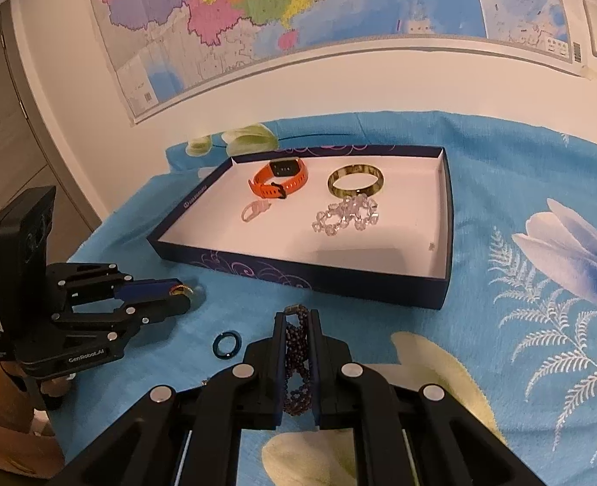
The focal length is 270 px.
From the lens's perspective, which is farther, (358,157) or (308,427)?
(358,157)

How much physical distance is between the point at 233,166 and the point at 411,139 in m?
0.26

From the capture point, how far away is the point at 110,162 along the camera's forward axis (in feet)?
2.55

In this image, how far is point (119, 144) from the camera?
2.201 feet

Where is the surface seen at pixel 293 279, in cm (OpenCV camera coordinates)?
(-0.4, 2.7, 19.6)

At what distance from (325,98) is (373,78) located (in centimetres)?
8.2

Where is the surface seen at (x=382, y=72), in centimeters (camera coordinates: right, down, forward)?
(11.4, -23.3, 29.5)

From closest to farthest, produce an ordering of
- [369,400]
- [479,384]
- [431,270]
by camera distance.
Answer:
[369,400] → [479,384] → [431,270]

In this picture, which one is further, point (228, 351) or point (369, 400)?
point (228, 351)

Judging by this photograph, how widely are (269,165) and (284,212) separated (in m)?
0.09

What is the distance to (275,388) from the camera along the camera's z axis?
0.07 metres

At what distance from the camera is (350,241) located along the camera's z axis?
8.75 inches

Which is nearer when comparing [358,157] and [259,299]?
[259,299]

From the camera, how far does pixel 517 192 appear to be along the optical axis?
203 mm

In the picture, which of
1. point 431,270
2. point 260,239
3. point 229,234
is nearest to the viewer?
point 431,270

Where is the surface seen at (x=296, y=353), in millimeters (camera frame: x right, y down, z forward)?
(-1, 48, 109)

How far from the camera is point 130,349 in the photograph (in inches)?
7.67

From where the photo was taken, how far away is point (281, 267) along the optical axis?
18.8 cm

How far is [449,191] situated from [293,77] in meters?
0.30

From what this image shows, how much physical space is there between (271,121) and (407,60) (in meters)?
0.25

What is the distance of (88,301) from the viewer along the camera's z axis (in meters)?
0.17

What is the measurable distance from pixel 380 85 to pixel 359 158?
0.13 metres

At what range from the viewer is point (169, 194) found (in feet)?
1.38
